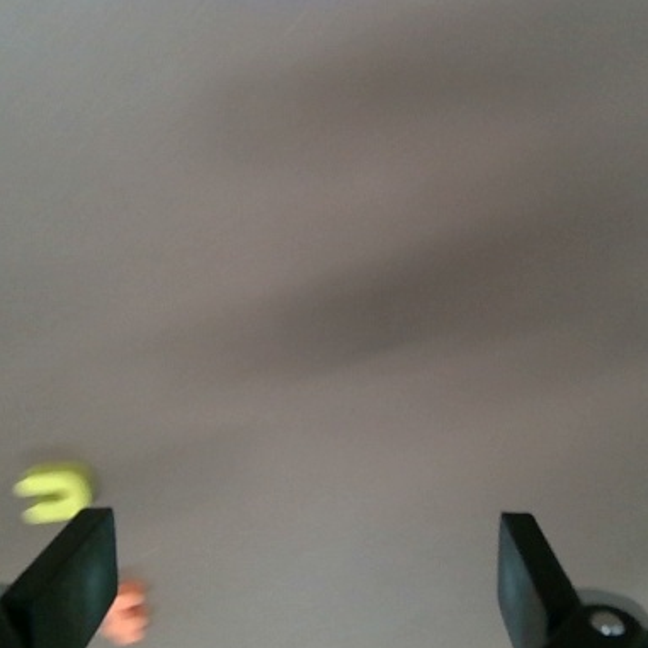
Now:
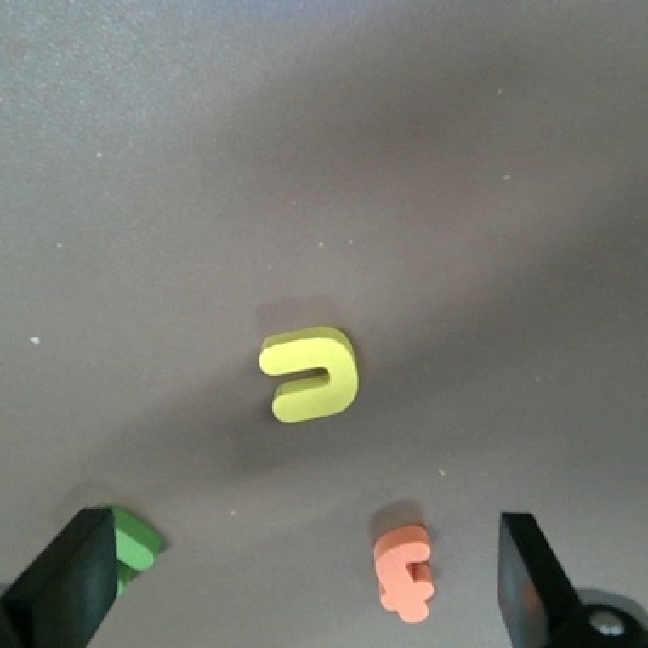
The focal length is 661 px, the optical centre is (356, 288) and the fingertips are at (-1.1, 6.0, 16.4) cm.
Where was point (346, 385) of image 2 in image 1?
[75, 503]
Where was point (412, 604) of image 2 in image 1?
[122, 633]
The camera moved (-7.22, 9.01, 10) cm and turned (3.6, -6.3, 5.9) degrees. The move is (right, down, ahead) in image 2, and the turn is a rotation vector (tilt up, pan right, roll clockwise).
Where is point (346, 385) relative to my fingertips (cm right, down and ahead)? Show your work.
Same point in image 1: (75, 503)
Lens distortion: small
Corrected for the turn = (75, 503) rotated by (-3.6, 6.3, -5.9) degrees = (177, 565)
Disparity in y = 565 − 385 = 180 px
Pixels from centre = 565 − 288 = 277 px
Depth = (focal length × move down − pixels from centre × move ahead) / disparity = (661 × 9.01 − 277 × 10) / 180 = (5955.61 − 2770) / 180 = 3185.61 / 180 = 17.7 cm
Right of the camera = (x − centre x) × depth / focal length = (346 − 356) × 17.7 / 661 = -0.3 cm
Down from the camera = (y − centre y) × depth / focal length = (385 − 288) × 17.7 / 661 = 2.6 cm
From the fingertips = (right, down, depth) − fingertips = (-0.3, 2.6, 17.7) − (-1.1, 6.0, 16.4) = (0.8, -3.4, 1.3) cm
Would closing now pinch that exact spot? no
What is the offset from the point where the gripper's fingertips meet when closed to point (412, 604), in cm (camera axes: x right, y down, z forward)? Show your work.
Same point in image 1: (122, 633)
Lens distortion: small
Corrected for the turn = (122, 633) rotated by (-3.6, 6.3, -5.9) degrees = (233, 695)
Disparity in x = 233 − 412 = -179 px
Pixels from centre = 233 − 356 = -123 px
Depth = (focal length × move right − pixels from centre × move ahead) / disparity = (661 × (-7.22) − (-123) × 10) / (-179) = (-4772.42 − (-1230)) / (-179) = -3542.42 / (-179) = 19.8 cm
Right of the camera = (x − centre x) × depth / focal length = (412 − 356) × 19.8 / 661 = 1.7 cm
Down from the camera = (y − centre y) × depth / focal length = (604 − 288) × 19.8 / 661 = 9.5 cm
From the fingertips = (right, down, depth) − fingertips = (1.7, 9.5, 19.8) − (-1.1, 6.0, 16.4) = (2.8, 3.5, 3.4) cm
Would closing now pinch that exact spot? no
